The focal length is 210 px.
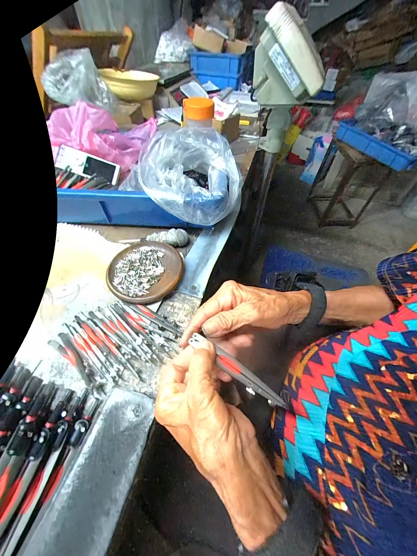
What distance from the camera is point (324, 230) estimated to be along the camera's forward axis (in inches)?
56.20

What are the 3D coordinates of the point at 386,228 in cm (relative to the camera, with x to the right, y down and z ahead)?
(119.6, -33.0, 141.3)

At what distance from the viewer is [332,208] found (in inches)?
59.51

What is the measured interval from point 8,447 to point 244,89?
4.969 feet

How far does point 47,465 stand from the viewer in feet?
0.615

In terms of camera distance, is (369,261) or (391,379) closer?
(391,379)

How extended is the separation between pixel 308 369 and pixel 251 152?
63.2 centimetres

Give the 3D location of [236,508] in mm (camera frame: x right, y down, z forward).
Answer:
(18, 147, 135)

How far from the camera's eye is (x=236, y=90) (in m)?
1.102

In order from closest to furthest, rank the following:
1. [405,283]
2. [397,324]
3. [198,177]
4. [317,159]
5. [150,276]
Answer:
[397,324]
[405,283]
[150,276]
[198,177]
[317,159]

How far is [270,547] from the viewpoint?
0.130 meters

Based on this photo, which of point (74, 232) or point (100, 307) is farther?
point (74, 232)

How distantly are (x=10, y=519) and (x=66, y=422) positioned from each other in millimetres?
67

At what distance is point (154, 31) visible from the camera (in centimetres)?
97.1

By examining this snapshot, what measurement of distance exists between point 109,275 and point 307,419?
0.313 meters

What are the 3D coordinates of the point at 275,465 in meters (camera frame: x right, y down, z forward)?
(0.078, 0.216, 0.243)

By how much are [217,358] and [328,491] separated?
0.131 meters

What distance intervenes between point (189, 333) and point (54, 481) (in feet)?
0.563

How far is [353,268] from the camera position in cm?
107.7

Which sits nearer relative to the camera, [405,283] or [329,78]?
[405,283]

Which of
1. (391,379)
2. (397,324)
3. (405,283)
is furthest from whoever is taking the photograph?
(405,283)

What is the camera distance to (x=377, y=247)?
4.390 ft

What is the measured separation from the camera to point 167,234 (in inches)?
14.40
